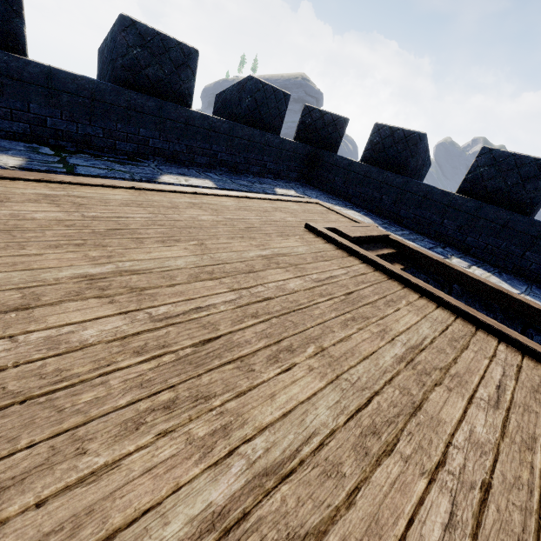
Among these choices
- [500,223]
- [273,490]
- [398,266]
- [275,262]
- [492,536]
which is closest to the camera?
[273,490]

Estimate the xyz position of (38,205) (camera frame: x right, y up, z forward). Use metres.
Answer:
(-1.98, 0.56, 2.38)

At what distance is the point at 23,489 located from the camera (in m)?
0.81

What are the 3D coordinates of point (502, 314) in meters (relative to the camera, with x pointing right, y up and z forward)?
(3.58, -0.68, 4.31)

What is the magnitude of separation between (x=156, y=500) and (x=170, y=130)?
5.71m

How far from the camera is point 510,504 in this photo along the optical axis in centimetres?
119

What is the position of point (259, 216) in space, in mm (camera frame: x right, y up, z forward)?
(-157, 782, 3996)

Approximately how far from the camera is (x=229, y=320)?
1.75 metres

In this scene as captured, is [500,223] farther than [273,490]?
Yes

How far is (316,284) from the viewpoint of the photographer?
2.56m

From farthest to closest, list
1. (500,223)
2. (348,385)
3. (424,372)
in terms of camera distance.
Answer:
(500,223), (424,372), (348,385)

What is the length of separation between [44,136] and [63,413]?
4.79 meters

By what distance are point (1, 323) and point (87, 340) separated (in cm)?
38

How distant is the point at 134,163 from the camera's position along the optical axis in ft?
15.1

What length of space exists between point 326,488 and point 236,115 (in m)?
7.05

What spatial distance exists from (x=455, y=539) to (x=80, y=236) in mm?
2712

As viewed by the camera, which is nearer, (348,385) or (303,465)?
(303,465)

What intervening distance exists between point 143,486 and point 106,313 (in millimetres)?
918

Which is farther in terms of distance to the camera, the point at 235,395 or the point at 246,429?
the point at 235,395

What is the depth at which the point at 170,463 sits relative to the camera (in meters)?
0.97

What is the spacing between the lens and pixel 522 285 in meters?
4.76

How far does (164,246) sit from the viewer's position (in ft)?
7.77

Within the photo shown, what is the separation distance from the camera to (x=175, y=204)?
339cm
